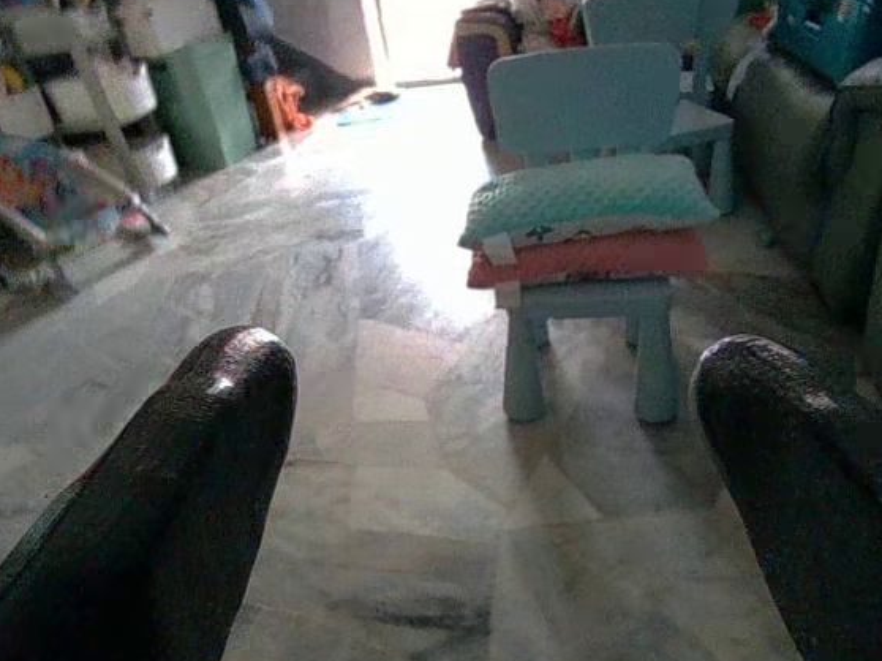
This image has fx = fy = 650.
### How long does the pillow near x=626, y=193 measure from end to end?
(A) 16 inches
(B) 34 inches
A

